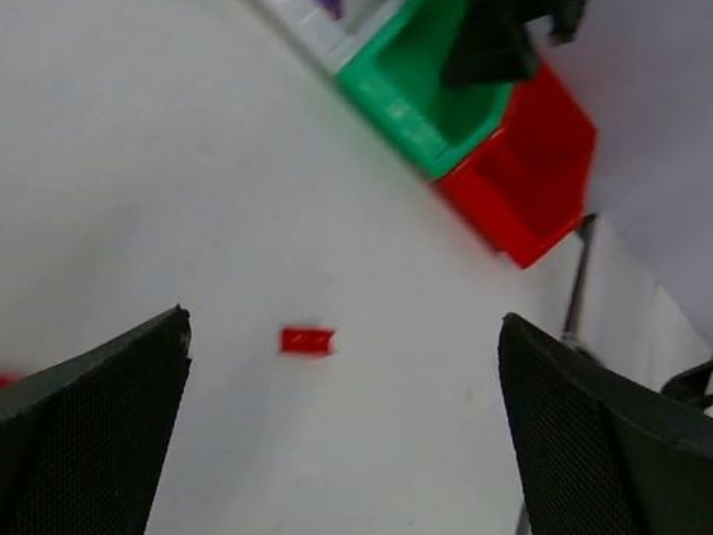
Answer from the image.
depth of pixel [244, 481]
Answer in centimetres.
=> 34.7 centimetres.
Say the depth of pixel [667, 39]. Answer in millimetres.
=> 514 millimetres.
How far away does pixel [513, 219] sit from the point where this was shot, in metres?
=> 0.518 metres.
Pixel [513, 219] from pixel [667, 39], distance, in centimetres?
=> 21.3 centimetres.
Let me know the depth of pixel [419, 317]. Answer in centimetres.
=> 48.1 centimetres.
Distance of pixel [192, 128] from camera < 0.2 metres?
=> No.
